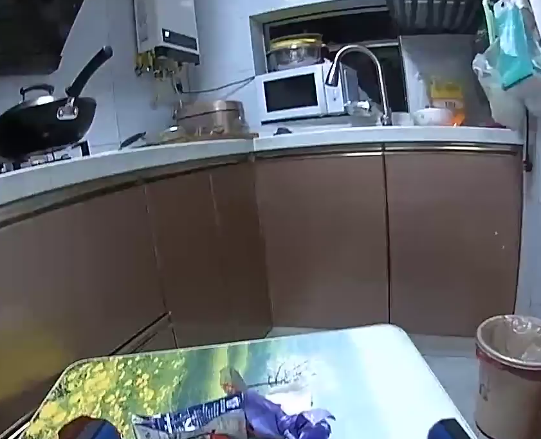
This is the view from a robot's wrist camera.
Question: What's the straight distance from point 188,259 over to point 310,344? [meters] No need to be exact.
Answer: It's about 0.49 m.

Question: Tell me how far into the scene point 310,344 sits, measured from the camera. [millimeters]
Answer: 593 mm or so.

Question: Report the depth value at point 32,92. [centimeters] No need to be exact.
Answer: The depth is 88 cm.

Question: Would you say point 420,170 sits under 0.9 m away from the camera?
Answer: no

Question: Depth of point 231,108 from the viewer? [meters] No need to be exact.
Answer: Point 231,108 sits about 1.77 m away.

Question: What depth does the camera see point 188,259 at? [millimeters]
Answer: Approximately 992 mm.

